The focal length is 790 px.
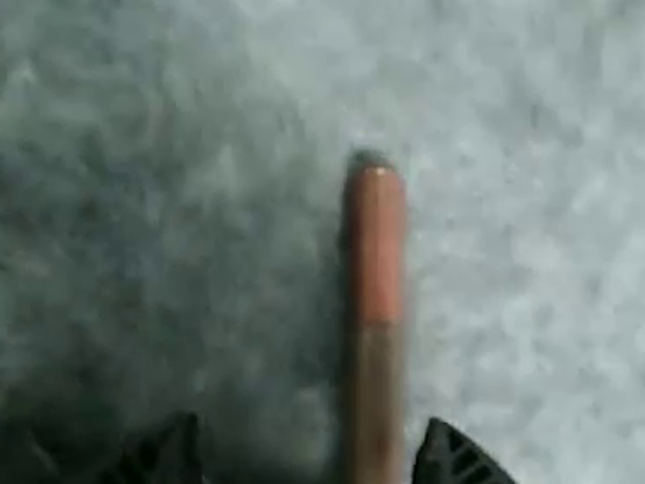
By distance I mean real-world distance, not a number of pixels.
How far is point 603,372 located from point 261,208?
0.235 feet

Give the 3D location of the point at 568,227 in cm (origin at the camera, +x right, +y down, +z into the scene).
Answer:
(4.6, -0.2, 15.6)

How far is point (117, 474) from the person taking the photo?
0.339ft

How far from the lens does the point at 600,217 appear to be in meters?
0.158

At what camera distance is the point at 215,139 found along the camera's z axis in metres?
0.135

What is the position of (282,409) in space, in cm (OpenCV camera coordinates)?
(-0.7, 2.8, 13.2)

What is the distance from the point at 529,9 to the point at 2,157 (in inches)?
4.02

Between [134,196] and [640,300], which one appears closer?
[134,196]

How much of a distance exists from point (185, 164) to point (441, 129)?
48 millimetres

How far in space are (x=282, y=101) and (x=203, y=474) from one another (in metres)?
0.065

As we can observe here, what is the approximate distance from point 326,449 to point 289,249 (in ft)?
0.114

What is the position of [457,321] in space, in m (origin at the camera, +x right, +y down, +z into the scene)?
(0.024, 0.014, 0.145)

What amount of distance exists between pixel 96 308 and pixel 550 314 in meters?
0.083

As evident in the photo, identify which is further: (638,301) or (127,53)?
(638,301)

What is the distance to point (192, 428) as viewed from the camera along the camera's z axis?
0.392 ft

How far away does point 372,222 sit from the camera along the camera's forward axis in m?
0.137

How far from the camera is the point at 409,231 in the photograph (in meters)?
0.145

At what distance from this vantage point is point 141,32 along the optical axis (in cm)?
13.4

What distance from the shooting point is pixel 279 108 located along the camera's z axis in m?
0.140

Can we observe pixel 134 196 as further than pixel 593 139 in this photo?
No

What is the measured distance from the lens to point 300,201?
5.46 inches
